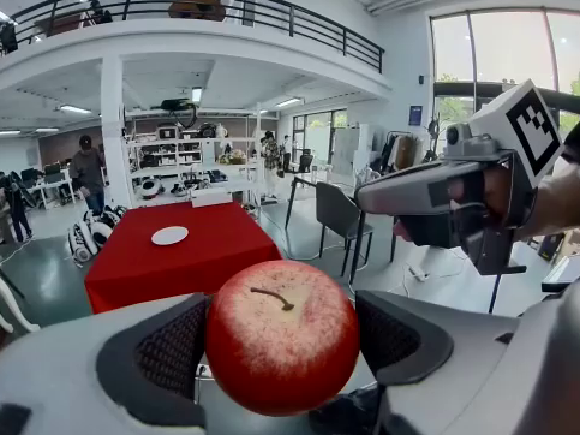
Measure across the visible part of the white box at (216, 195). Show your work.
Real size ≈ 23.9 cm
Edges: (191, 199), (230, 194)
Apparent size = √((230 − 191)² + (199 − 194)²) = 39 px
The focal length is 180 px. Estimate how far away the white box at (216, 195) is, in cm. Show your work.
Distance = focal length × real size ÷ apparent size = 180 × 23.9 ÷ 39 = 110.3 cm
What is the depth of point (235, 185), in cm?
306.0
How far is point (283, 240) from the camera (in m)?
2.140
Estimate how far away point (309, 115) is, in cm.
582.3
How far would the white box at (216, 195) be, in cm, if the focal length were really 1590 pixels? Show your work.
Distance = focal length × real size ÷ apparent size = 1590 × 23.9 ÷ 39 = 974.4 cm
